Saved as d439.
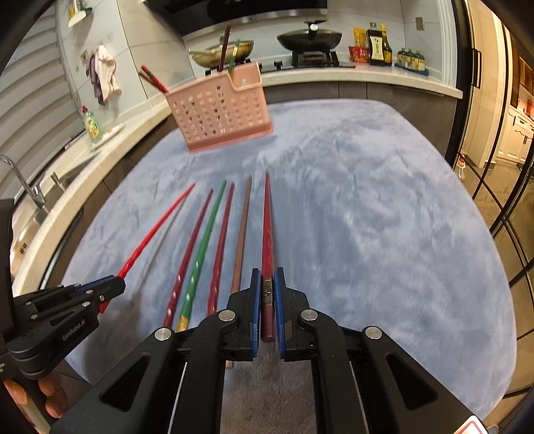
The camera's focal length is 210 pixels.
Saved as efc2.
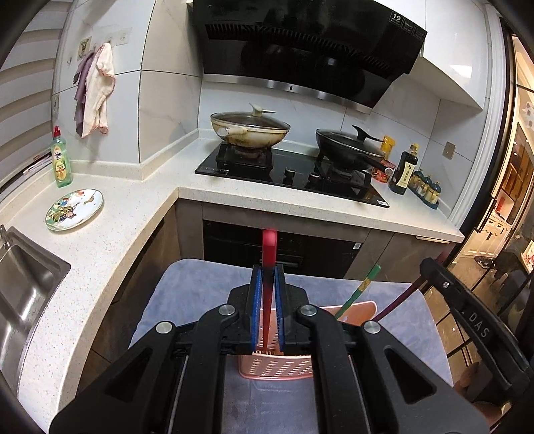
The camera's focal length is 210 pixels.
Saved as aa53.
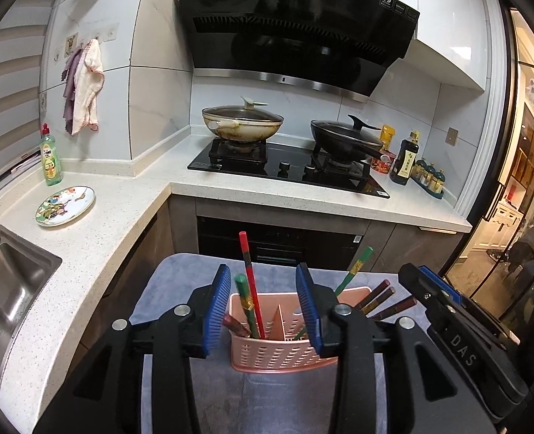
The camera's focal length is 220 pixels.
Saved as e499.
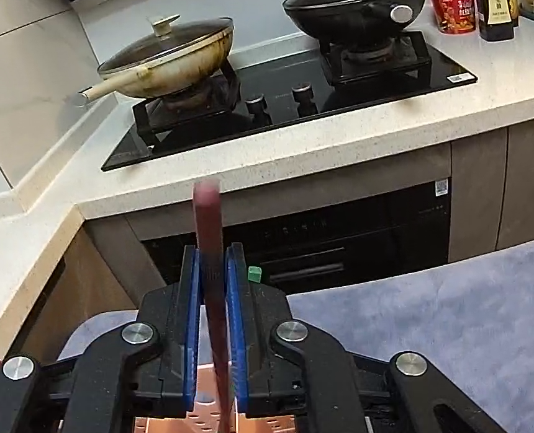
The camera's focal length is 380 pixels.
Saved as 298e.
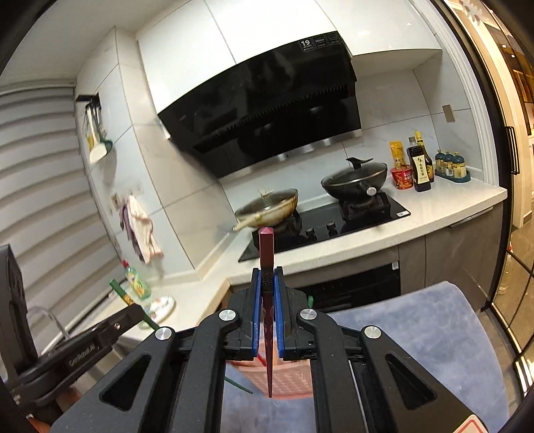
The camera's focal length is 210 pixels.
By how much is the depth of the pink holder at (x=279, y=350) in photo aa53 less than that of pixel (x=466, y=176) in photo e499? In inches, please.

15.8 inches.

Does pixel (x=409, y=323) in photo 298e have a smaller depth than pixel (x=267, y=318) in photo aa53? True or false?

False.

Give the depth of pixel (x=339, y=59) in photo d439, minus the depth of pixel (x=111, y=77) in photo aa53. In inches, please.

19.5 inches.

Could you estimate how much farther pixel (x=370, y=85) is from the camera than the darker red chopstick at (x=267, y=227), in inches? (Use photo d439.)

Approximately 15.6 inches.

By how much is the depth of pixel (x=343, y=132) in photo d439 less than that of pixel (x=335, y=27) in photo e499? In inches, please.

12.9 inches.

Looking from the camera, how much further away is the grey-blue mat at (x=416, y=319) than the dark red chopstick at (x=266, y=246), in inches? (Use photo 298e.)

Approximately 9.3 inches.

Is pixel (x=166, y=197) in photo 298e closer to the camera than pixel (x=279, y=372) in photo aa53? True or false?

False.

